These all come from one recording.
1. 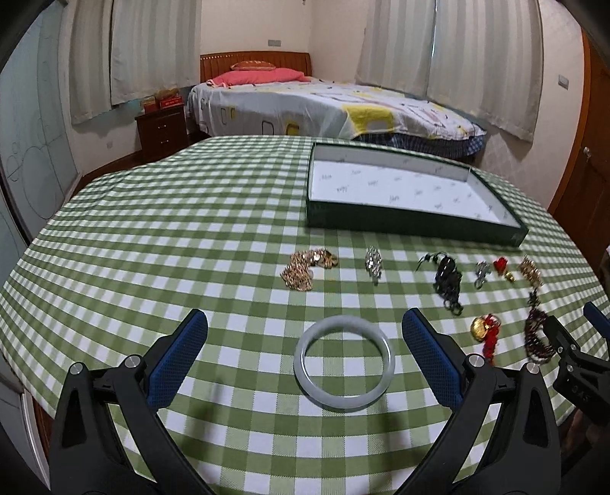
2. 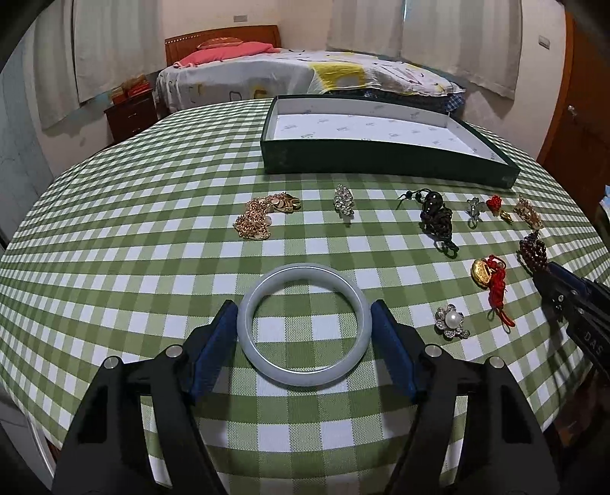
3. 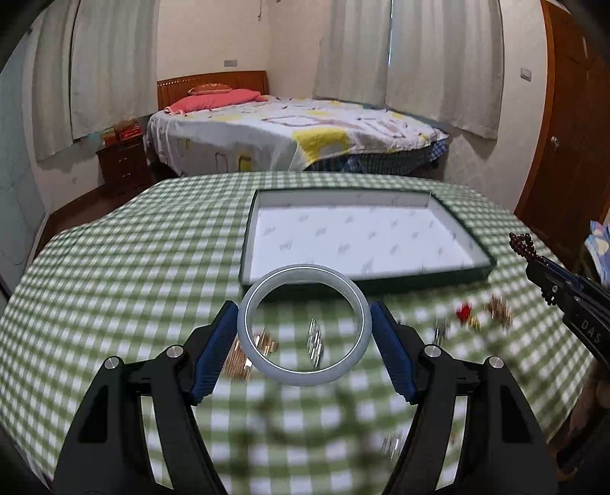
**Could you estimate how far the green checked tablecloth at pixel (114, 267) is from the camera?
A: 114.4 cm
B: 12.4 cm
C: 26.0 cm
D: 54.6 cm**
C

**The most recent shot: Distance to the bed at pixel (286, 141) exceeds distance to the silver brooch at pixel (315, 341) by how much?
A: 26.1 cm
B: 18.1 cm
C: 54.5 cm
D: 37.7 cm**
D

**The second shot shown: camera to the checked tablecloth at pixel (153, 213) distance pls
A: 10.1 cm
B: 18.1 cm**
B

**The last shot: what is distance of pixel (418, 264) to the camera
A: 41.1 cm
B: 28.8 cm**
B

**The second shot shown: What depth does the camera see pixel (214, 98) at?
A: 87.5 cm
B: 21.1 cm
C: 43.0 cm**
A

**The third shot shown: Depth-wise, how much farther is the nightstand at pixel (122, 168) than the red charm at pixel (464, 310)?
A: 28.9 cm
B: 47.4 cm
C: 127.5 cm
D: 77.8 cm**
C

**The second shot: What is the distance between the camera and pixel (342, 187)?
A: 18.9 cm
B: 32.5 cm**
A

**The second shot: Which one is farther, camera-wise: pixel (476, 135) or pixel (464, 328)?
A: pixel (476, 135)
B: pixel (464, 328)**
A

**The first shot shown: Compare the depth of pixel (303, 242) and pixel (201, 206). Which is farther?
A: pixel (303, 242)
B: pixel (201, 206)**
B

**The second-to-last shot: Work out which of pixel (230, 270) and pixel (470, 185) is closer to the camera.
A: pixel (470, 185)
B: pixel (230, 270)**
B

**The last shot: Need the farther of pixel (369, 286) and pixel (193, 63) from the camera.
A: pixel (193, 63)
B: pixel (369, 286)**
A

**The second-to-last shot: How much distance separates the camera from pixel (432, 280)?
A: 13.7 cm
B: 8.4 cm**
A

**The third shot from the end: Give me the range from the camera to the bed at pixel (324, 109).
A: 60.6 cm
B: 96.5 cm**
A

